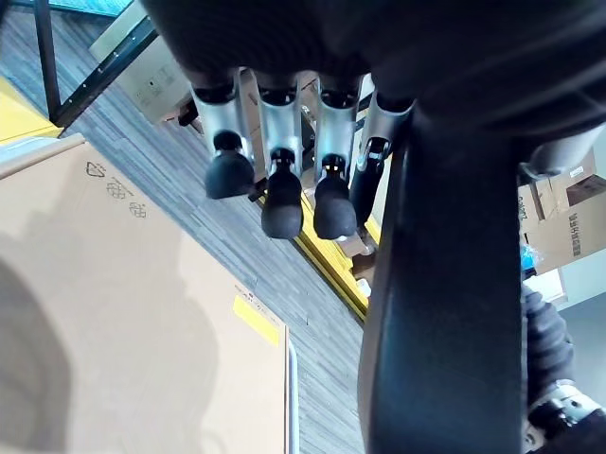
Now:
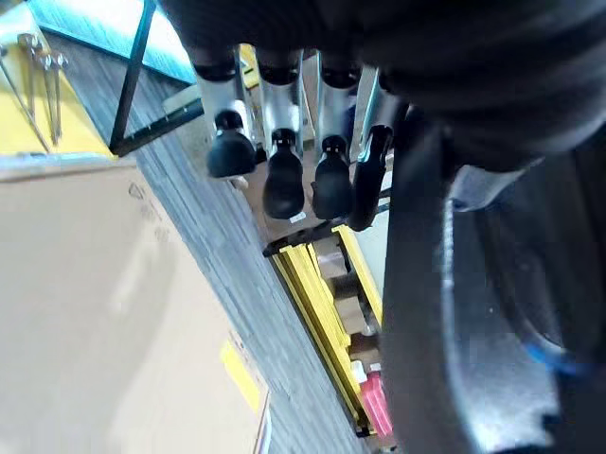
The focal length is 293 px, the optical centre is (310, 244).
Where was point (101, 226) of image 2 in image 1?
[71, 217]
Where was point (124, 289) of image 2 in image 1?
[119, 275]
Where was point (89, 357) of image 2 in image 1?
[108, 347]
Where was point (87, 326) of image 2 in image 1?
[95, 319]
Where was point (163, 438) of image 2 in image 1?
[201, 393]
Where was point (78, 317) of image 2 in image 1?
[82, 313]
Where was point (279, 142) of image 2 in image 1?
moved
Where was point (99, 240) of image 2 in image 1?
[75, 232]
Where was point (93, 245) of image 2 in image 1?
[70, 239]
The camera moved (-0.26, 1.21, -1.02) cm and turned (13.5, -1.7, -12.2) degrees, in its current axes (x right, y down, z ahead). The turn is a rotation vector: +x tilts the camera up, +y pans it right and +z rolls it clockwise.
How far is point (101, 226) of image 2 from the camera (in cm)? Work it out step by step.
Match in image 1: (71, 217)
Lens distortion: small
Without the rotation = (71, 217) rotated by (-13.5, 1.7, 12.2) degrees = (92, 238)
Shift in y = 238 - 226 = 12 px
Pixels from centre = 238 - 244 = -6 px
Depth = (focal length * move down - pixels from centre * move ahead) / shift = (293 * 1.21 - (-6) * (-1.02)) / 12 = (354.53 - 6.12) / 12 = 348.41 / 12 = 29.0 cm
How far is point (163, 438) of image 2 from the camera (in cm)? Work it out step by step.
Match in image 1: (201, 393)
Lens distortion: small
Without the rotation = (201, 393) rotated by (-13.5, 1.7, 12.2) degrees = (154, 459)
Shift in y = 459 - 438 = 21 px
Pixels from centre = 459 - 244 = 215 px
Depth = (focal length * move down - pixels from centre * move ahead) / shift = (293 * 1.21 - 215 * (-1.02)) / 21 = (354.53 - (-219.3)) / 21 = 573.83 / 21 = 27.3 cm
